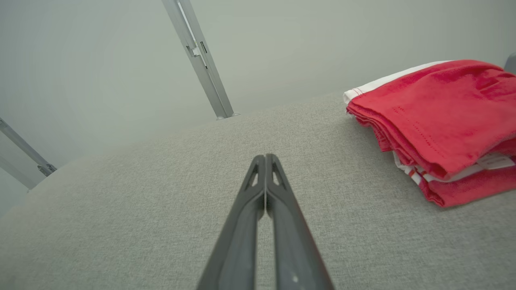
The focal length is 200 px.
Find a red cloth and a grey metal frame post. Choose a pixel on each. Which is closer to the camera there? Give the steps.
Red cloth: at (440, 113), depth ≈ 17.5 cm
Grey metal frame post: at (208, 75), depth ≈ 68.8 cm
Comparison: 17.5 < 68.8
Answer: red cloth
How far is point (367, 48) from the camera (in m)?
0.597
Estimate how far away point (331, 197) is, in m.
0.204
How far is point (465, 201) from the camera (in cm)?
15.7
